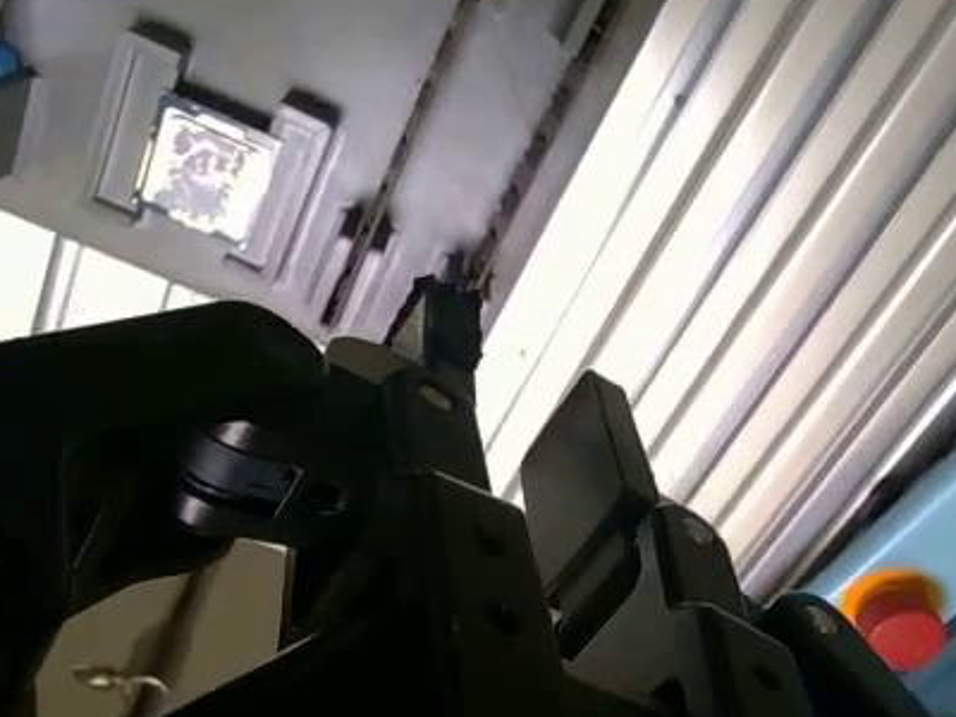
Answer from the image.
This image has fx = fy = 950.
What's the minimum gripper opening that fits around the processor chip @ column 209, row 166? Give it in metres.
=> Somewhere near 0.04 metres.
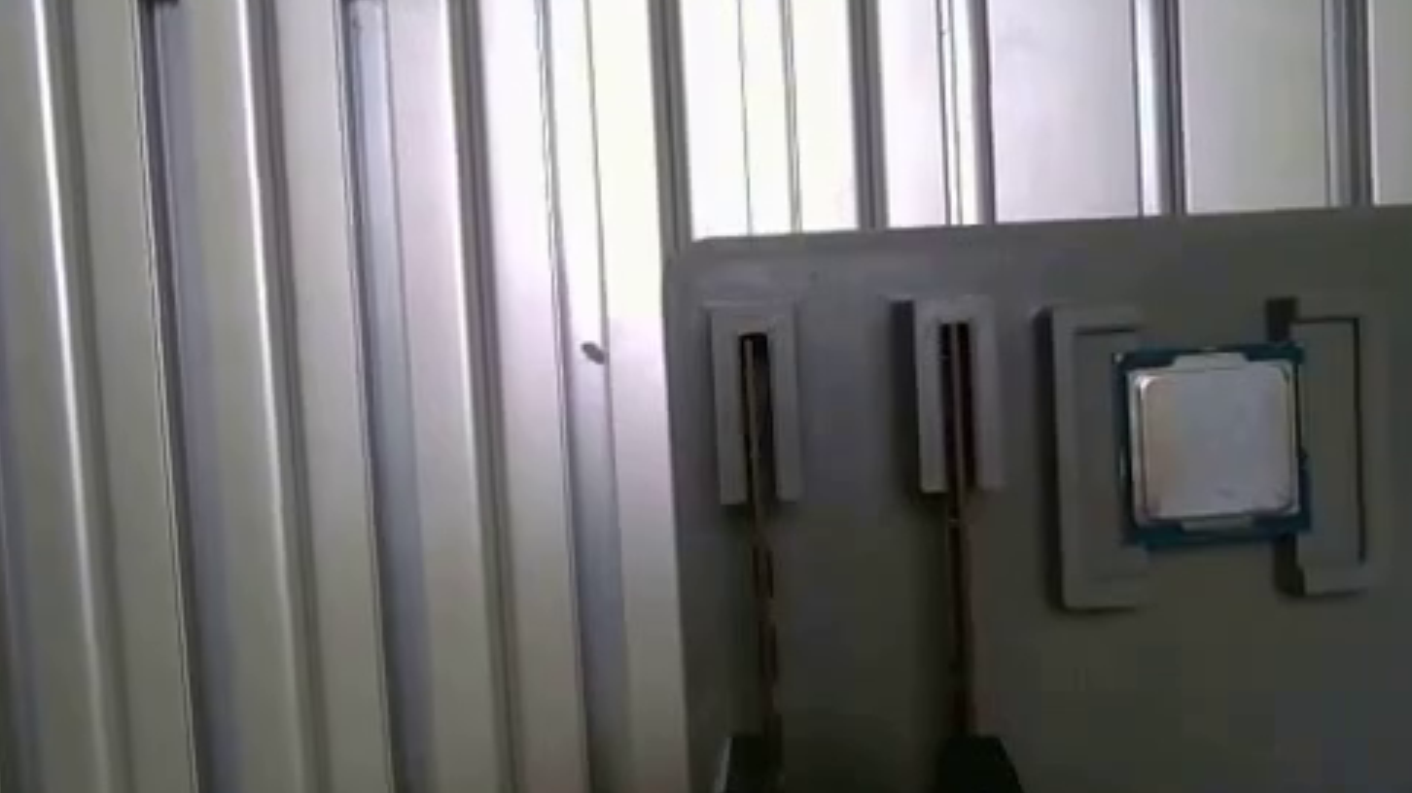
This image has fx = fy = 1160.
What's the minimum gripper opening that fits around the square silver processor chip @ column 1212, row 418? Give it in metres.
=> Somewhere near 0.03 metres.
